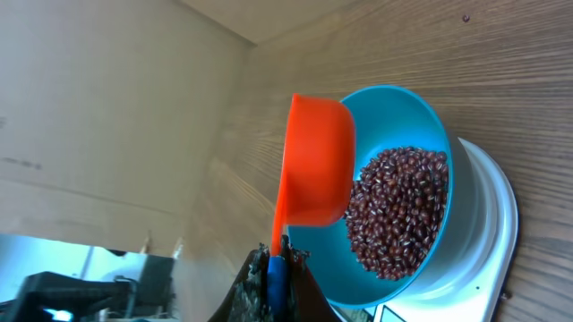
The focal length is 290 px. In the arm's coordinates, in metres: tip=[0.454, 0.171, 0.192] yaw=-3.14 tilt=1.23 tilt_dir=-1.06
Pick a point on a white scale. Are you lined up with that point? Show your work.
White scale: pixel (464, 300)
Where the gripper would land if lowered vertically: (525, 303)
Gap right in the image ≈ -0.029 m
Gap up in the image ≈ 0.002 m
Image right, in the arm's axes = (cos(yaw), sin(yaw)) = (cos(-3.14), sin(-3.14)) = (-1.000, -0.002)
Image up, in the arm's axes = (-sin(yaw), cos(yaw)) = (0.002, -1.000)
Move = gap right × image right + gap up × image up = -0.029 × (-1.000, -0.002) + 0.002 × (0.002, -1.000) = (0.029, -0.002) m
Goal = tip + move = (0.454, 0.171) + (0.029, -0.002) = (0.483, 0.169) m
Distance to move = √(0.029² + (-0.002)²) = 0.029 m
Lined up (within 0.02 m)? 0.029 ≥ 0.02, so no
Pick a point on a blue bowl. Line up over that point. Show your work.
Blue bowl: pixel (397, 120)
Where the gripper would land if lowered vertically: (525, 303)
Gap right in the image ≈ -0.024 m
Gap up in the image ≈ 0.142 m
Image right, in the arm's axes = (cos(yaw), sin(yaw)) = (cos(-3.14), sin(-3.14)) = (-1.000, -0.002)
Image up, in the arm's axes = (-sin(yaw), cos(yaw)) = (0.002, -1.000)
Move = gap right × image right + gap up × image up = -0.024 × (-1.000, -0.002) + 0.142 × (0.002, -1.000) = (0.024, -0.142) m
Goal = tip + move = (0.454, 0.171) + (0.024, -0.142) = (0.478, 0.029) m
Distance to move = √(0.024² + (-0.142)²) = 0.144 m
Lined up before moving (within 0.02 m)? 0.144 ≥ 0.02, so no
